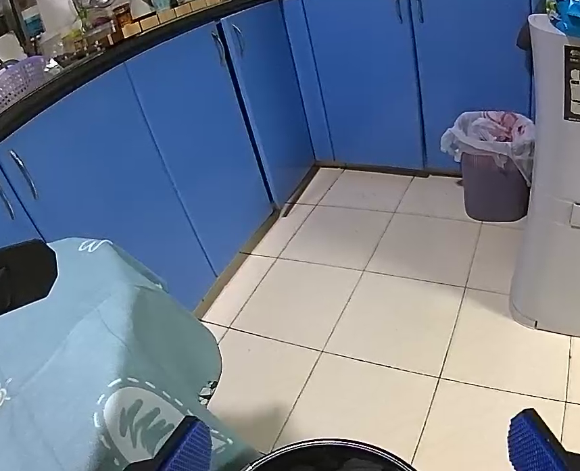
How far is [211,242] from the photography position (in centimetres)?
122.1

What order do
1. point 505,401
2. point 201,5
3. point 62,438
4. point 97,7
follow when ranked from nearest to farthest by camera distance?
point 62,438, point 505,401, point 201,5, point 97,7

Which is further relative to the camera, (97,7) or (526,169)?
(97,7)

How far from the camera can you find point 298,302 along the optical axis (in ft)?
3.80

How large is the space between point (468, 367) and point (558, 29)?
731 mm

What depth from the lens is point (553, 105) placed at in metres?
0.58

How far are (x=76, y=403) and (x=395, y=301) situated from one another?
2.979 ft

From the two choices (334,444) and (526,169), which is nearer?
(334,444)

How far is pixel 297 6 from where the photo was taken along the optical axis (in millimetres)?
1316

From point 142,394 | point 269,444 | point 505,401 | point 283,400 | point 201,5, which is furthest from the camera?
point 201,5

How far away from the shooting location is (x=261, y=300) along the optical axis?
1202 millimetres

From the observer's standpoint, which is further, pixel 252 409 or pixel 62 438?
pixel 252 409

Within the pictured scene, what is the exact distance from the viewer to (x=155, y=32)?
92.8 cm

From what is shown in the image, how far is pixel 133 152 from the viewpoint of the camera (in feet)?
3.08

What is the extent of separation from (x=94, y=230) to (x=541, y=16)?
39.78 inches

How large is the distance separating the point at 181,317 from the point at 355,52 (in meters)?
1.19

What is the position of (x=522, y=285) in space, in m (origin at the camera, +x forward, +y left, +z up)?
(0.866, -0.544, -0.106)

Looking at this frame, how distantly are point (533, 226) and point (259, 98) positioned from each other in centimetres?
91.9

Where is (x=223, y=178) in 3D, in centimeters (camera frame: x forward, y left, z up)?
(123.9, 20.2, 17.3)

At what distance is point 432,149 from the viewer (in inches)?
56.02

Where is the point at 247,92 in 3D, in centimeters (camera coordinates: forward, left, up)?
(125.9, 14.3, 45.0)

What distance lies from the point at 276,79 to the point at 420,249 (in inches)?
29.93

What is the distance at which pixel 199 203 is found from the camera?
116.7 centimetres
